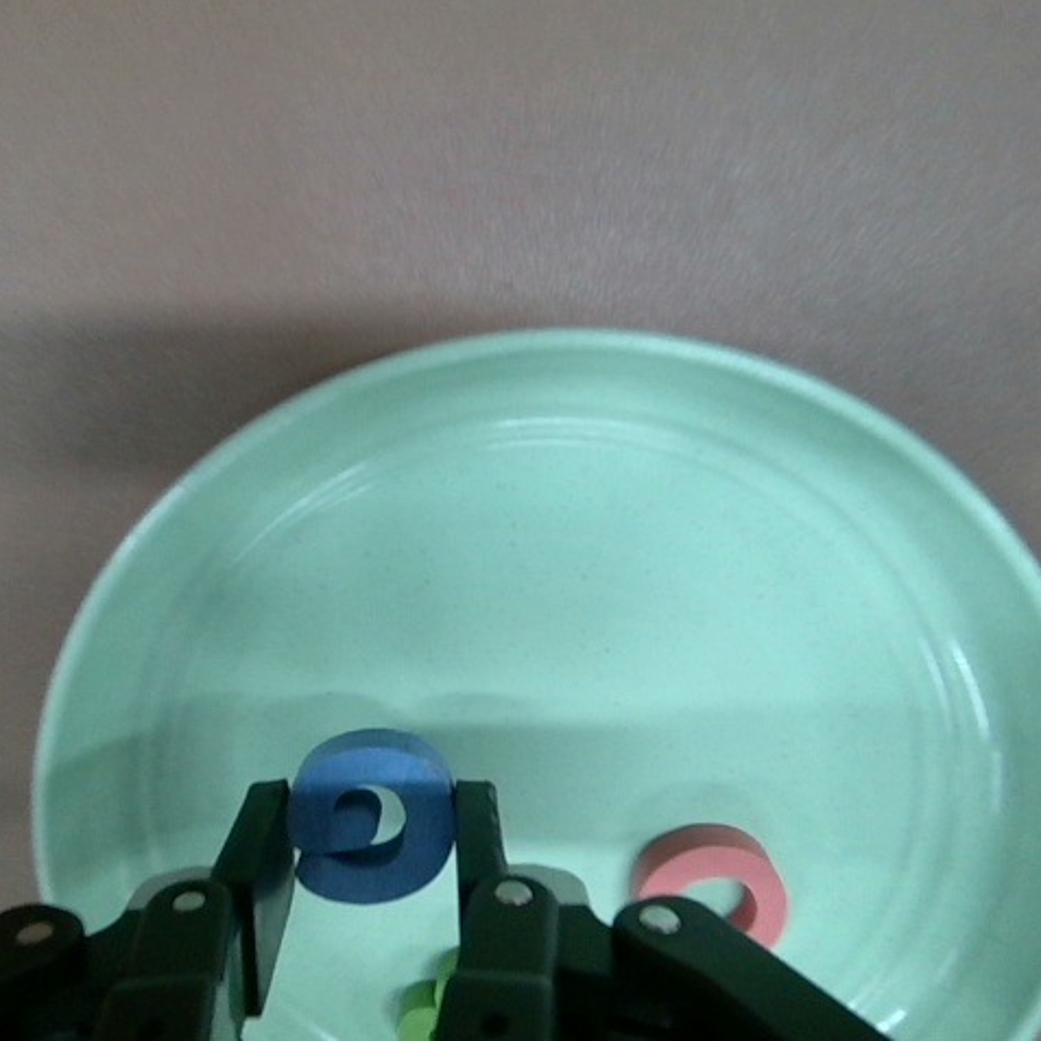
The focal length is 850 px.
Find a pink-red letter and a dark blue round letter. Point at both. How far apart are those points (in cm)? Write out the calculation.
Pink-red letter: at (714, 867), depth ≈ 17.6 cm
Dark blue round letter: at (369, 819), depth ≈ 14.9 cm
Gap in the image plane ≈ 7.3 cm
Depth gap = 17.6 - 14.9 = 2.7 cm
Total distance = √(gap in the image plane² + depth gap²) = √(7.3² + 2.7²) = 7.8 cm
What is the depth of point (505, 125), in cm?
15.4
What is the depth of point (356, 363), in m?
0.165
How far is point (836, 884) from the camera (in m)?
0.180
